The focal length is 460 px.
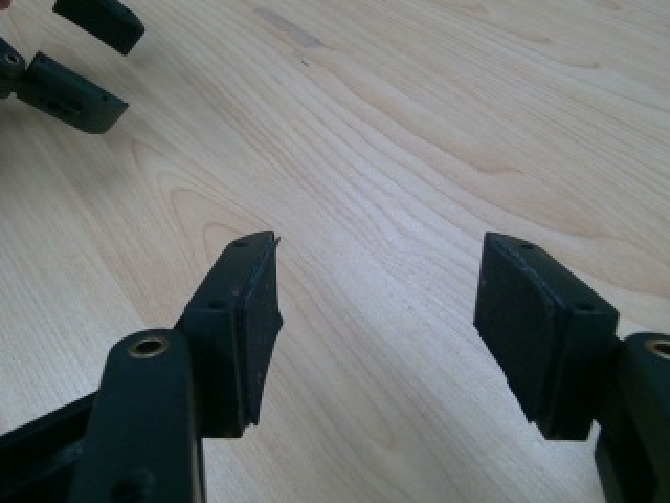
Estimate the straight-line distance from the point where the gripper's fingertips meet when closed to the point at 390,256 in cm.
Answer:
8.6

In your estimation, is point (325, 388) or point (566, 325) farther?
point (325, 388)

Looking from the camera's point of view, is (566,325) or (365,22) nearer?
(566,325)

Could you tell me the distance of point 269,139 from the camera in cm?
23.8

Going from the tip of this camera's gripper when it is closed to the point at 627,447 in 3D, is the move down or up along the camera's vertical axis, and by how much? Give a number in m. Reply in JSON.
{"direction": "down", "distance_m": 0.022}

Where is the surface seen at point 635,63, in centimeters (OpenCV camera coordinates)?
(16.9, -10.5, 25.2)

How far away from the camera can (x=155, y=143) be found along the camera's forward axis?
0.792ft

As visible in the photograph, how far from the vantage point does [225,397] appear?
0.075 metres

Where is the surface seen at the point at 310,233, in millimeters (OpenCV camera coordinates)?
(-11, -8, 205)

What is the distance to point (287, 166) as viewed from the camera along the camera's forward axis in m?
0.227

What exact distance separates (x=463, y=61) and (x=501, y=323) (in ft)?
0.702

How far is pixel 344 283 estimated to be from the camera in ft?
0.627

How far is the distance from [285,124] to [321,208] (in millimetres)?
60

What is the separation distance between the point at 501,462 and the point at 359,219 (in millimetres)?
112

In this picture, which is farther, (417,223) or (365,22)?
(365,22)

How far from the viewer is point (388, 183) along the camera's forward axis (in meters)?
0.218

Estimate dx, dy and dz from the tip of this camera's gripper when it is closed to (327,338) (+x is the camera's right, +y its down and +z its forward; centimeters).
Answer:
(-1.3, 2.8, 6.7)

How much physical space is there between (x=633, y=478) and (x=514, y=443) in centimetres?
10.0

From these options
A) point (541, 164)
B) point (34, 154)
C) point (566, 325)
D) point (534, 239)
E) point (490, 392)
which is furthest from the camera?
point (34, 154)

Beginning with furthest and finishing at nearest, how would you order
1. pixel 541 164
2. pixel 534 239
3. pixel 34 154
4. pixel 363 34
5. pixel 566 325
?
1. pixel 363 34
2. pixel 34 154
3. pixel 541 164
4. pixel 534 239
5. pixel 566 325

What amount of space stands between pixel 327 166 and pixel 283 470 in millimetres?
137

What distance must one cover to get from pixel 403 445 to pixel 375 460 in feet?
0.035

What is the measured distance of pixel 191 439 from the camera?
0.053 m

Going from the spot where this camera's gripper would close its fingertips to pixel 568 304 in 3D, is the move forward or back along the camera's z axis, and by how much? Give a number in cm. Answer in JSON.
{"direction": "back", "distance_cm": 4.0}

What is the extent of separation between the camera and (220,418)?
76 millimetres

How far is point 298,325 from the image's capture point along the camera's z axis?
18.3cm

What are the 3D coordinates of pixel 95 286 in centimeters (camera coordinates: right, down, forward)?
(-10.4, 1.5, 19.7)
